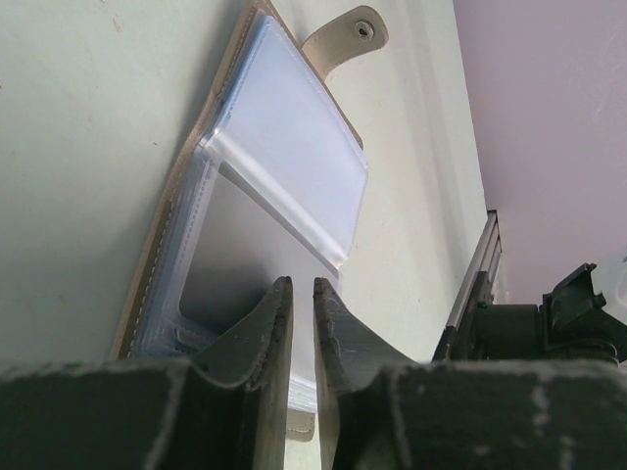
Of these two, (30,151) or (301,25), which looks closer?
(30,151)

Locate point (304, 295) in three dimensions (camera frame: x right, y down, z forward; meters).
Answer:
(-0.004, 0.024, 0.164)

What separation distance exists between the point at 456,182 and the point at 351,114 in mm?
275

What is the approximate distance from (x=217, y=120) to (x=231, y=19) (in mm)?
54

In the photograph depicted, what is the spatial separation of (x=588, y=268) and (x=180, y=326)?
43.8cm

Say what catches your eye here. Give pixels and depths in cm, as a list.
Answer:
- card holder (280,147): 16.3 cm

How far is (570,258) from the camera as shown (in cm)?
69.6

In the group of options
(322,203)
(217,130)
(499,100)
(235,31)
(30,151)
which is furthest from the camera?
(499,100)

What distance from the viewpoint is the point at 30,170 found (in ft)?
0.314

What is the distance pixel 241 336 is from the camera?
9.1cm

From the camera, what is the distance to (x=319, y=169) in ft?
0.607

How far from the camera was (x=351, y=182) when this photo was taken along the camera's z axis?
0.209m

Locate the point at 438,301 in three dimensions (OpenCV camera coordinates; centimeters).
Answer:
(11.2, 5.9, 37.9)

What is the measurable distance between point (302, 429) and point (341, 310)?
86mm

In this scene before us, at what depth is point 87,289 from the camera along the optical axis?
4.12 inches

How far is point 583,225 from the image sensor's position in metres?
0.669

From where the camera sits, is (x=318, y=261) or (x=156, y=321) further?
(x=318, y=261)

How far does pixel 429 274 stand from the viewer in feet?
1.190
